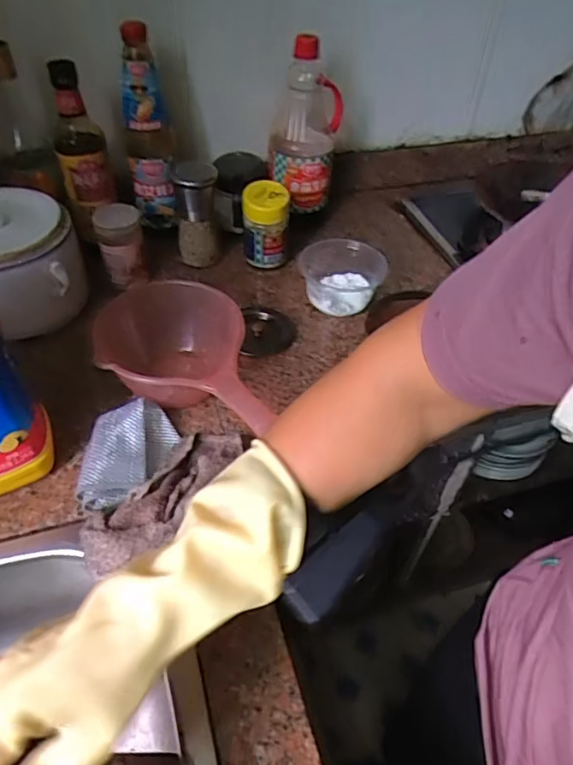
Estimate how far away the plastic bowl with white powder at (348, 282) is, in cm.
74.1
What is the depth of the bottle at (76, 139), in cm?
69.4
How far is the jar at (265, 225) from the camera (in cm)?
75.9
